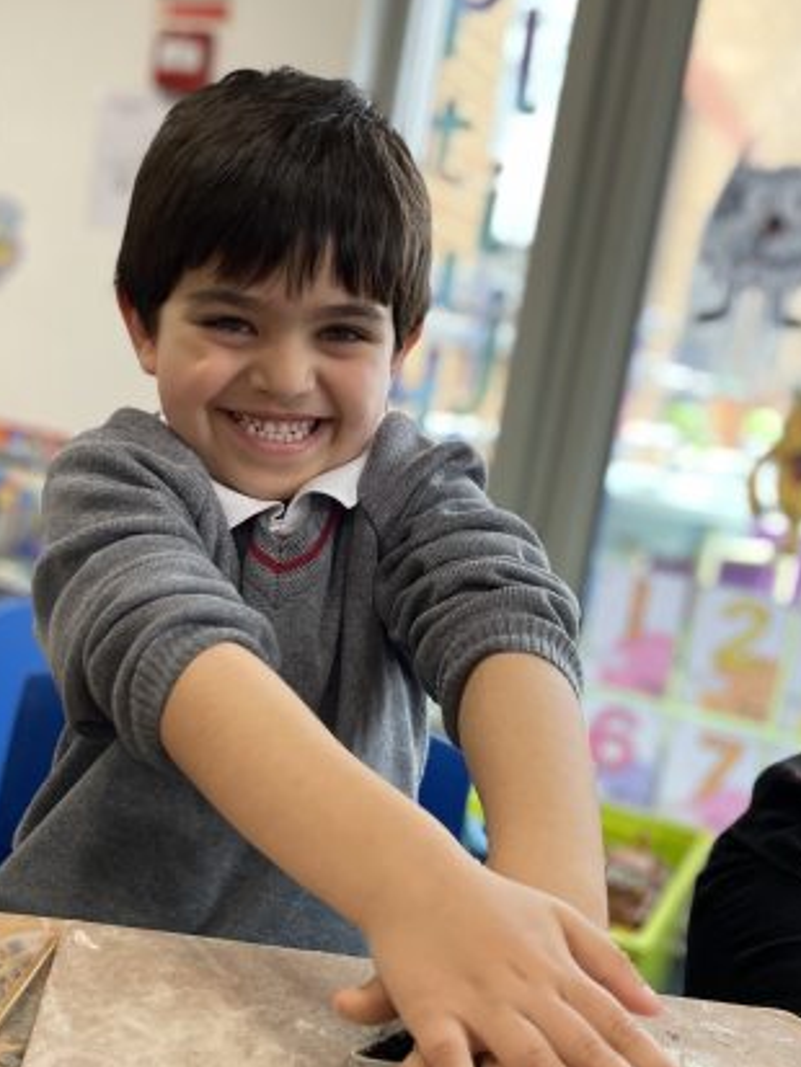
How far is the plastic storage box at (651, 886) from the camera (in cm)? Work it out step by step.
Edge pixels: (657, 816), (658, 991)
Actual span ≈ 22.7 cm
Apparent span = √((658 − 657)² + (991 − 816)²) = 175 px
Focal length ≈ 1250 px
Depth = focal length × actual span ÷ apparent span = 1250 × 22.7 ÷ 175 = 162.1 cm
